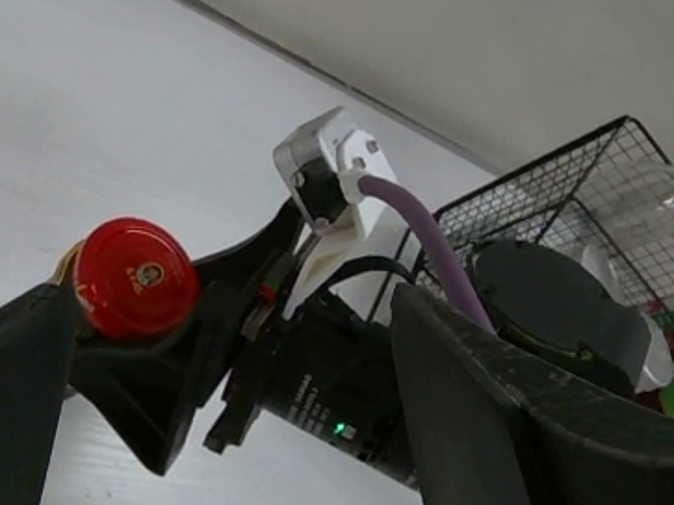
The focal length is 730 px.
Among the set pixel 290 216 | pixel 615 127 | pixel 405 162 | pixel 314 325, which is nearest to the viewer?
pixel 314 325

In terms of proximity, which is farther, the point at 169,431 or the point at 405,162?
the point at 405,162

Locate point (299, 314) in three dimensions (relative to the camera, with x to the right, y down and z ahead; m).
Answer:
(-0.016, 0.025, 0.302)

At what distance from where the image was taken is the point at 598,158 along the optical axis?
22.42 inches

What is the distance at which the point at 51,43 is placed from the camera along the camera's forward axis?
1.684ft

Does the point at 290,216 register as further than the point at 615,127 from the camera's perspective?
No

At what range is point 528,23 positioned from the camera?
2.361 feet

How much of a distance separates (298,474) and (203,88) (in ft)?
1.054

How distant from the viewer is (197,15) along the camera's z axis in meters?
0.637

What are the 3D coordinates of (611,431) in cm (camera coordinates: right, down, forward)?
(2.7, 1.8, 7.6)

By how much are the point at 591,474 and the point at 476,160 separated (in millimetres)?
845

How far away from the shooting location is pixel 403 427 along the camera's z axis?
0.307 meters

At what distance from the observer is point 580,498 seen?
66mm

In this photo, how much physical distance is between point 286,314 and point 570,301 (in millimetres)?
107

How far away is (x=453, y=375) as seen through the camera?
10.4 centimetres

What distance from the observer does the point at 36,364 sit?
119mm

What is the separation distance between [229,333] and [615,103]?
2.287ft

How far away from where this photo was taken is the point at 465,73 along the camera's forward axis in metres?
0.779

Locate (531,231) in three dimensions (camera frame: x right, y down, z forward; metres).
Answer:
(0.152, -0.017, 0.589)

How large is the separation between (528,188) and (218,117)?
0.272m

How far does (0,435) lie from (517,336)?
0.614 ft

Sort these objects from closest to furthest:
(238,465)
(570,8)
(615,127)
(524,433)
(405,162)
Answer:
1. (524,433)
2. (238,465)
3. (615,127)
4. (570,8)
5. (405,162)
